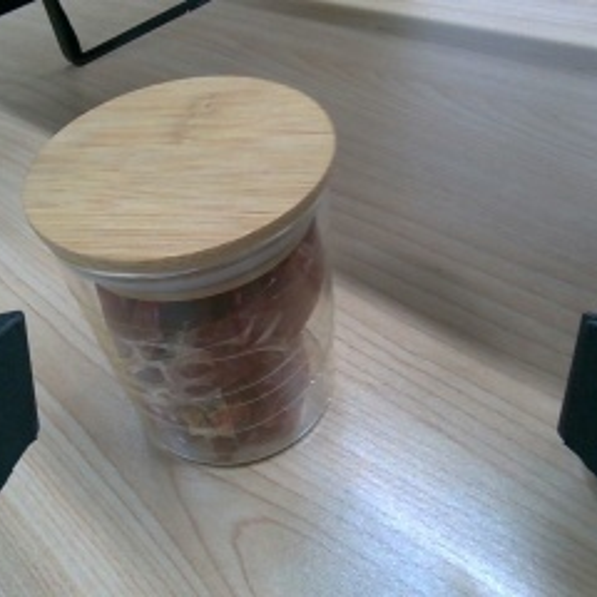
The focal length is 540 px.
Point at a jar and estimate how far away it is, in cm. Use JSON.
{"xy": [172, 197], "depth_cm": 8.9}
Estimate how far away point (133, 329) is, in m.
0.098
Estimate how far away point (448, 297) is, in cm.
16.6
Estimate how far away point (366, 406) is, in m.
0.143
